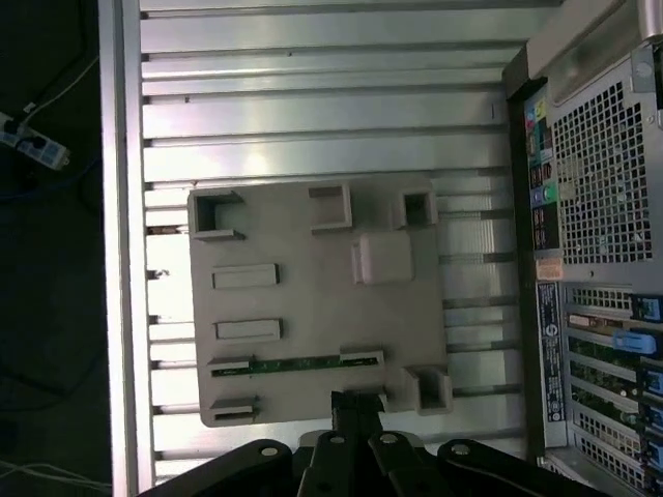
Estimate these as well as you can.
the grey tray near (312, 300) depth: 0.36 metres
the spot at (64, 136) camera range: 1.17 metres
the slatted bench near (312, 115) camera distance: 0.37 metres
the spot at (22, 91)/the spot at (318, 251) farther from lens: the spot at (22, 91)
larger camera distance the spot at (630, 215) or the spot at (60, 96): the spot at (60, 96)
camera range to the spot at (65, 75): 1.18 metres
